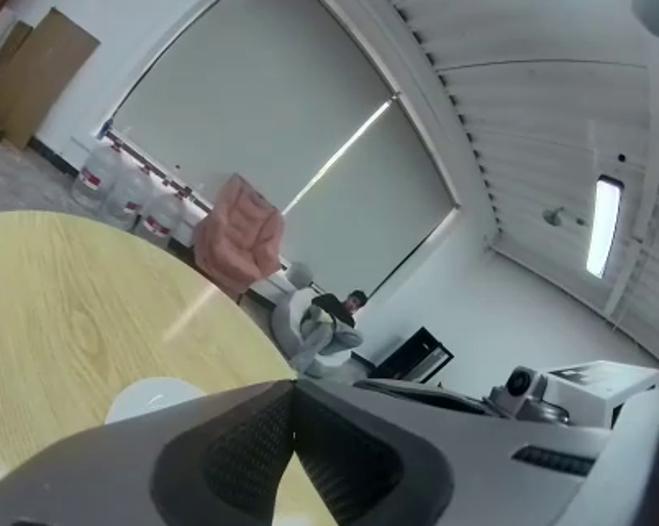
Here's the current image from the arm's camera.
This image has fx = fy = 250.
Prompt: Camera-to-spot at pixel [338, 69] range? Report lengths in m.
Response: Around 1.86 m.

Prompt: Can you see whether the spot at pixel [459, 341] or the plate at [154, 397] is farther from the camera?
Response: The spot at pixel [459, 341].

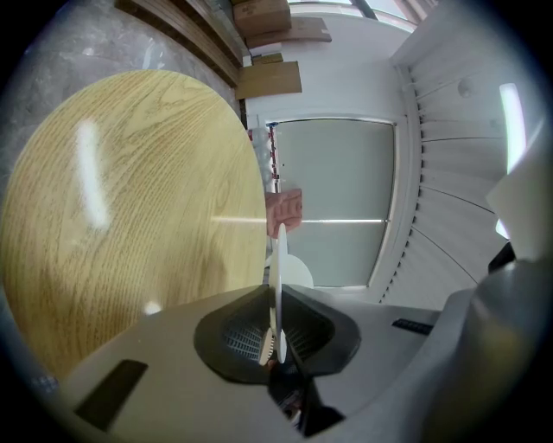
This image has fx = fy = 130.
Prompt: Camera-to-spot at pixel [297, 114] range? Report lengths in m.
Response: Around 1.53 m.

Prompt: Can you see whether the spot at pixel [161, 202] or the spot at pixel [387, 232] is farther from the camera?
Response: The spot at pixel [387, 232].

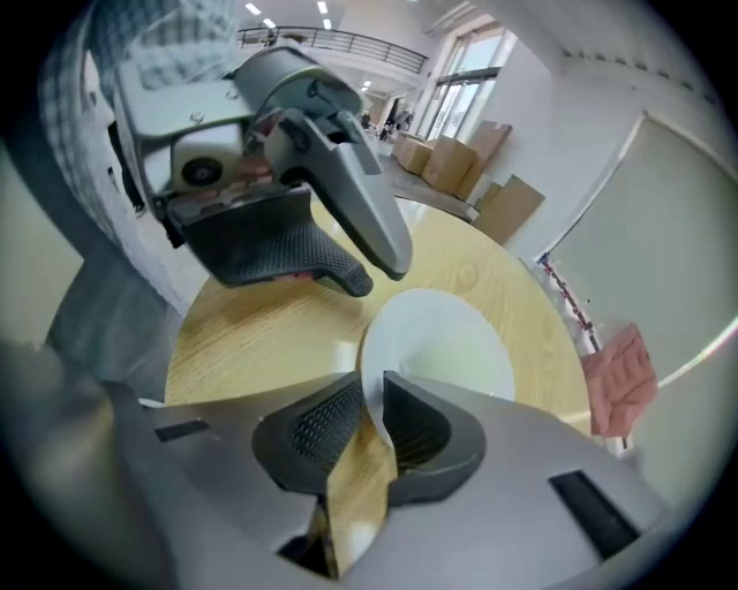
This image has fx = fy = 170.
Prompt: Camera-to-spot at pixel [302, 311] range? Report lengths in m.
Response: Around 0.12 m.

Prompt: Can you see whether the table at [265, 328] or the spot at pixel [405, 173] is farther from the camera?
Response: The spot at pixel [405, 173].

